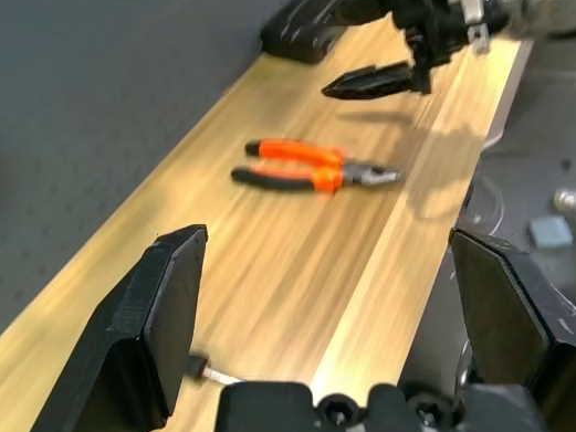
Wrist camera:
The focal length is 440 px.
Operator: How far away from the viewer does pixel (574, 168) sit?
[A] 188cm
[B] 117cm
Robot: B
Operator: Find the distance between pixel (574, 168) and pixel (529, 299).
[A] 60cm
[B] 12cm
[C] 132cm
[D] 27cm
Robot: C
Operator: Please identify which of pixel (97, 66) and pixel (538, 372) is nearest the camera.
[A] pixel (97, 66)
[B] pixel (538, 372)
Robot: B
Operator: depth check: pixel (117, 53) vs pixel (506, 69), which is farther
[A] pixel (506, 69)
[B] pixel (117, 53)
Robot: A
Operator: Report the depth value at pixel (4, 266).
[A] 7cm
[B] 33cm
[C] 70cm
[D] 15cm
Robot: B
